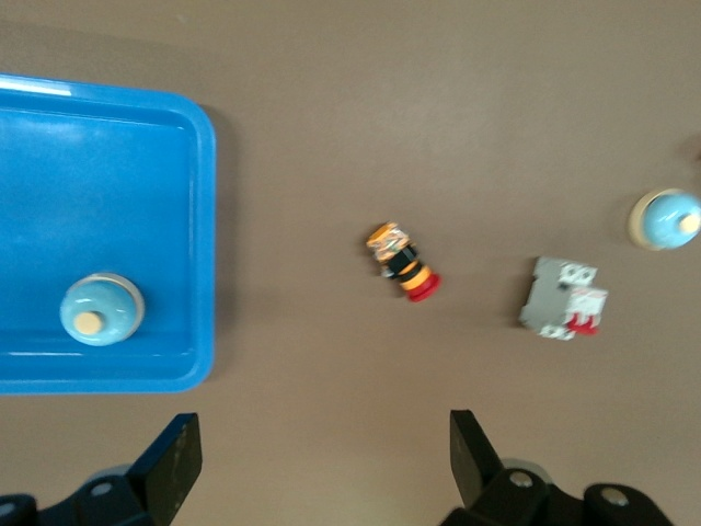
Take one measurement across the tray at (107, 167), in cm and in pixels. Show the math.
True size ≈ 26.0 cm
Opposite edges: (107, 87), (107, 391)
Apparent size = 391 - 87 = 304 px
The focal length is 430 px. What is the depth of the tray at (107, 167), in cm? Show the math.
Depth = focal length × true size / apparent size = 430 × 26.0 / 304 = 36.8 cm
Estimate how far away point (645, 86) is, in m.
0.427
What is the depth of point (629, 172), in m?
0.447
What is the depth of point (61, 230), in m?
0.369
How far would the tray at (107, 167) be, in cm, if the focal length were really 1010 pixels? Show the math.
Depth = focal length × true size / apparent size = 1010 × 26.0 / 304 = 86.4 cm
